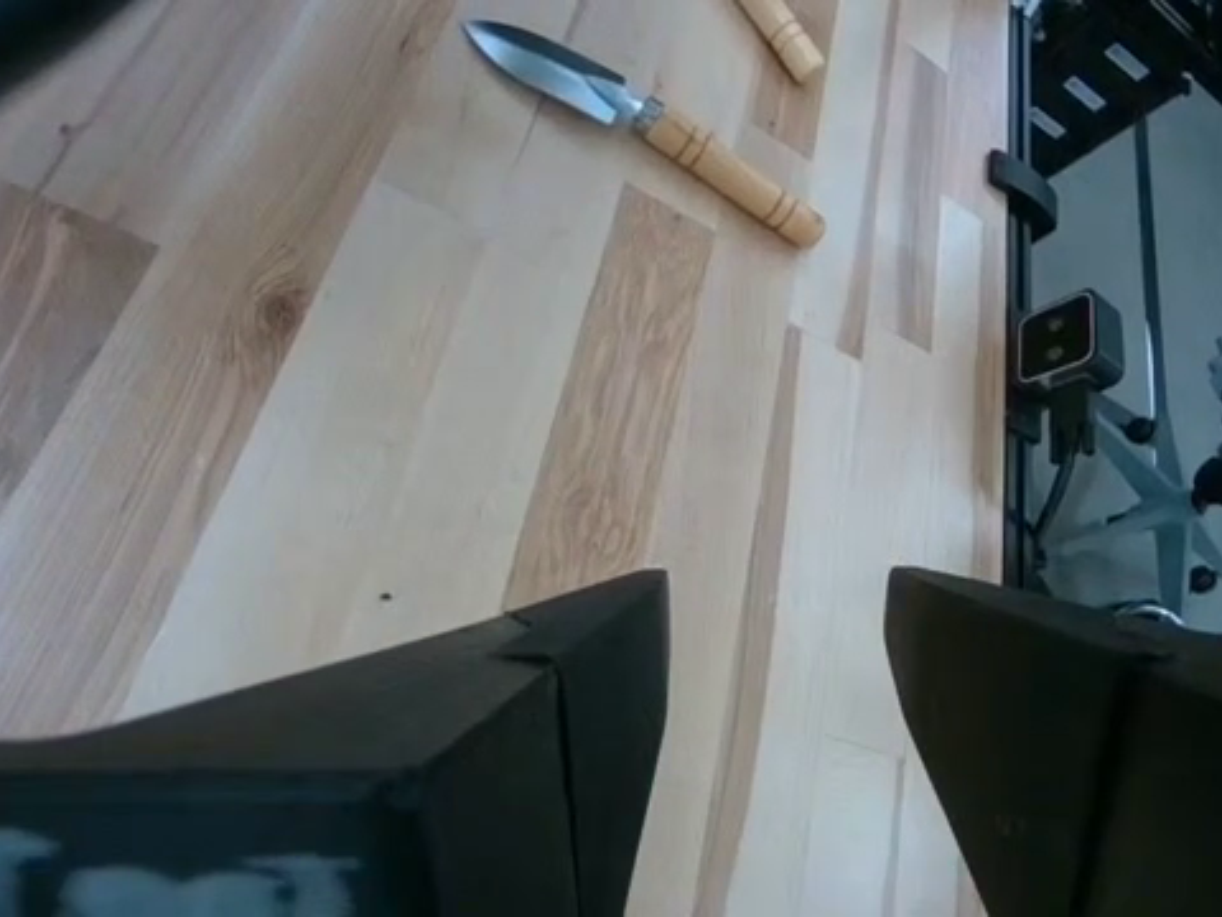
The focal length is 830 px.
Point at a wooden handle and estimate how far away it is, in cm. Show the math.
Pixel: (678, 138)
Endpoints: (655, 121), (818, 235)
Size in pixels = √((818 - 655)² + (235 - 121)²) = 199 px
Real size ≈ 9.1 cm
Depth = focal length × real size / size in pixels = 830 × 9.1 / 199 = 38.0 cm
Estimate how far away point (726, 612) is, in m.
0.316
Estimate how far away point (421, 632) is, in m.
0.256
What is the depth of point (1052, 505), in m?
0.427
